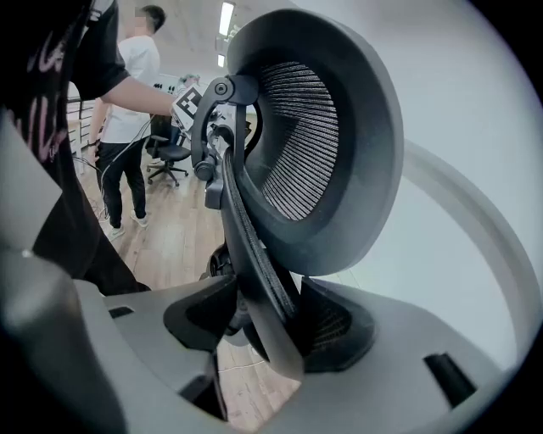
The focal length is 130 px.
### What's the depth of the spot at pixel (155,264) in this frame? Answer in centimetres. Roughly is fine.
Maybe 76 cm.

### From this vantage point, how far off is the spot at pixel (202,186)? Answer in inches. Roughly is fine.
That's 67 in.

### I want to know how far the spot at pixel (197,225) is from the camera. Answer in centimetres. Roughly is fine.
Close to 123 cm.

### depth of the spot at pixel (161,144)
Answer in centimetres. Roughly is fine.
Approximately 130 cm.

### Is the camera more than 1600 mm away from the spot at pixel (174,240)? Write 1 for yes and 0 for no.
0

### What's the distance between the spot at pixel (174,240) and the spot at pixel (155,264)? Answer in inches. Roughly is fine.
About 11 in, straight-line.

